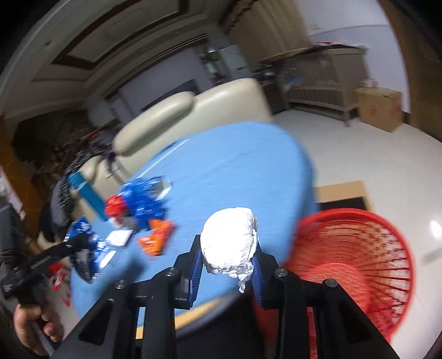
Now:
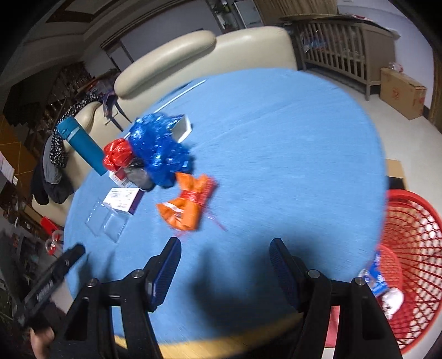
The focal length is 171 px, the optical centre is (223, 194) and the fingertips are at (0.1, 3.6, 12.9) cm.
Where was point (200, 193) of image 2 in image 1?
[165, 231]
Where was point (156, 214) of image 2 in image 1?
[139, 246]
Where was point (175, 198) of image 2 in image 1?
[149, 235]
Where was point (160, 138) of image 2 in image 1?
[142, 196]
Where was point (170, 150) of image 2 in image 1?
[150, 204]
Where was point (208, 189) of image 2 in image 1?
[171, 229]
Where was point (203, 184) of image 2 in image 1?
[167, 226]
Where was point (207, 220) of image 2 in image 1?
[169, 248]
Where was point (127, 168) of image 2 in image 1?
[122, 216]
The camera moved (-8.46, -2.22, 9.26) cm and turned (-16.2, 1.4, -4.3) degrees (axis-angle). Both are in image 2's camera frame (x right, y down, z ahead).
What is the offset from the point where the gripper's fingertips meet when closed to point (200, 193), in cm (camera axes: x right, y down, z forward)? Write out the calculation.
In image 1: (165, 231)
Lens distortion: too large to triangulate
Estimated depth: about 19.3 cm
Right of the camera = (x - centre x) * depth / focal length = (200 - 223) * 19.3 / 171 = -2.6 cm
Down from the camera = (y - centre y) * depth / focal length = (193 - 194) * 19.3 / 171 = -0.1 cm
From the fingertips = (right, down, depth) - fingertips = (-2.6, -0.1, 19.3) - (0.1, 3.6, 12.9) = (-2.7, -3.7, 6.4) cm
Between the fingers? no
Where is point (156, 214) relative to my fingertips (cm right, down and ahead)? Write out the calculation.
In image 1: (139, 246)
Lens distortion: too large to triangulate
Estimated depth: about 22.8 cm
Right of the camera: about -9.5 cm
Down from the camera: about 2.8 cm
From the fingertips = (right, down, depth) - fingertips = (-9.5, 2.8, 22.8) - (0.1, 3.6, 12.9) = (-9.6, -0.8, 9.9) cm
Between the fingers? no
